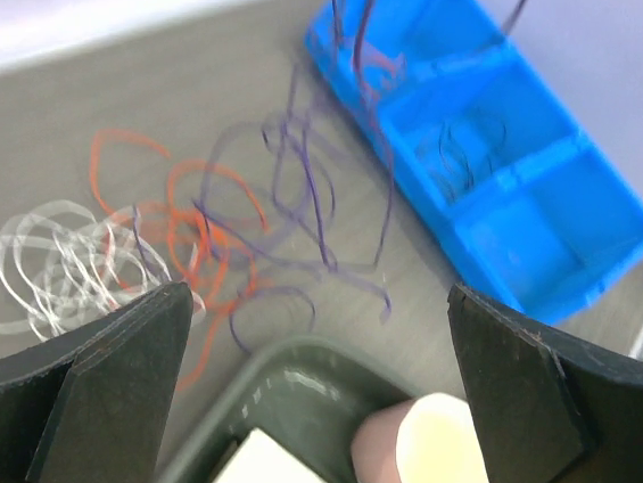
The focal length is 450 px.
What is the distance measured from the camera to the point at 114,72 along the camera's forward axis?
19.47 inches

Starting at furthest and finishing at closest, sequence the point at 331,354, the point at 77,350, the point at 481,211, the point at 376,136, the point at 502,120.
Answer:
the point at 502,120, the point at 376,136, the point at 481,211, the point at 331,354, the point at 77,350

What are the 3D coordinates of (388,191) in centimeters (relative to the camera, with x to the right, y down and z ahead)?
(8.4, -6.2, 55.6)

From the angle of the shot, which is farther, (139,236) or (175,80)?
(175,80)

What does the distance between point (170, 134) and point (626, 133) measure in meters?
0.631

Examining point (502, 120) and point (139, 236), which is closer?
point (139, 236)

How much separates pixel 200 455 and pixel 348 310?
0.201 m

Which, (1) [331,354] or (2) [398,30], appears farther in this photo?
(2) [398,30]

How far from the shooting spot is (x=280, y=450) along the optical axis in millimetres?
347

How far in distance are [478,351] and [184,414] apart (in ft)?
1.042

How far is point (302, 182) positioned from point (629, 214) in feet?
1.354

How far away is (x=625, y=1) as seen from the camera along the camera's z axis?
0.564 m

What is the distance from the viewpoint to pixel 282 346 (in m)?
0.364

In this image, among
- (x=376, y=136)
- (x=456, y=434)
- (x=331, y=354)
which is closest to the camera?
(x=456, y=434)

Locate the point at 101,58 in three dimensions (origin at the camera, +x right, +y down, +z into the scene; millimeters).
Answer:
(-246, -204, 497)

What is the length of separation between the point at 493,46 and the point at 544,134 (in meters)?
0.143

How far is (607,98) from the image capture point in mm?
633

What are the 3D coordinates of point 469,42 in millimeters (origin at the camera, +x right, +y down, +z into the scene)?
(214, -288, 637)

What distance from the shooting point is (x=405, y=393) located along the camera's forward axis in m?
0.383

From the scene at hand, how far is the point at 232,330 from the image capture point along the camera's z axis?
41.7cm

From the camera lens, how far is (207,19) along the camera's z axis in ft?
1.901

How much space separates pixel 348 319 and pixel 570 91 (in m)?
0.506

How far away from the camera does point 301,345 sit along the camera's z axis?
1.233ft
